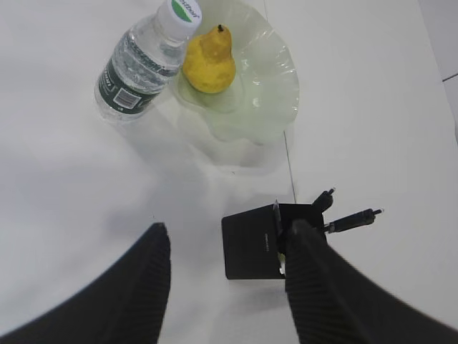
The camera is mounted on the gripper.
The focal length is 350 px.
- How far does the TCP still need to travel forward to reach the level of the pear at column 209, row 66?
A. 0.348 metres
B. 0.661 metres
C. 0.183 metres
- A
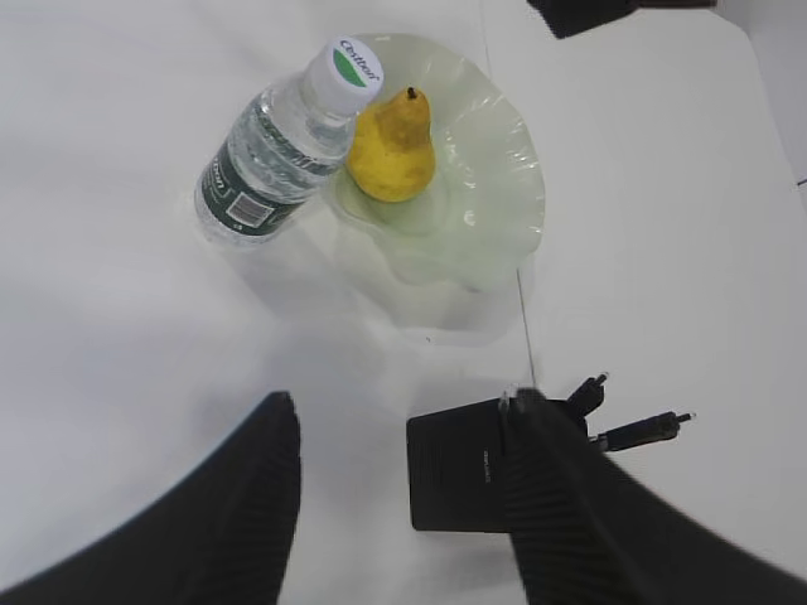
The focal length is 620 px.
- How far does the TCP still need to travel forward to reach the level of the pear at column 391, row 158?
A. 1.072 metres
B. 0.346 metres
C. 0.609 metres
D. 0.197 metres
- B
